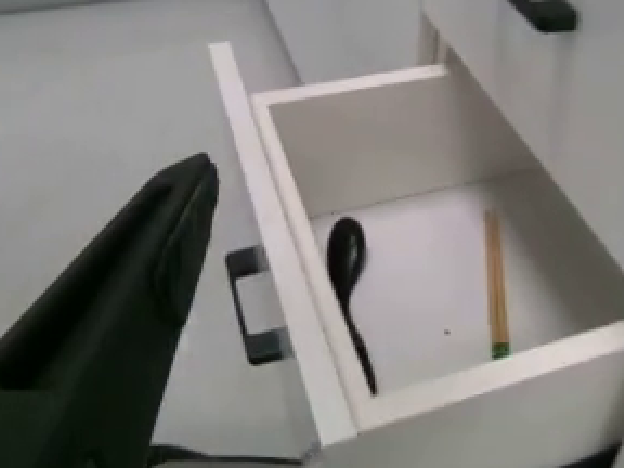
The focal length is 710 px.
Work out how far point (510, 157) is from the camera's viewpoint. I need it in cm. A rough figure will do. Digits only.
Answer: 69
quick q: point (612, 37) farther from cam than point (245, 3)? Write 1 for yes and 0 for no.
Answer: 0
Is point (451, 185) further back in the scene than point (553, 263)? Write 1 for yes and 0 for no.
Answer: 1
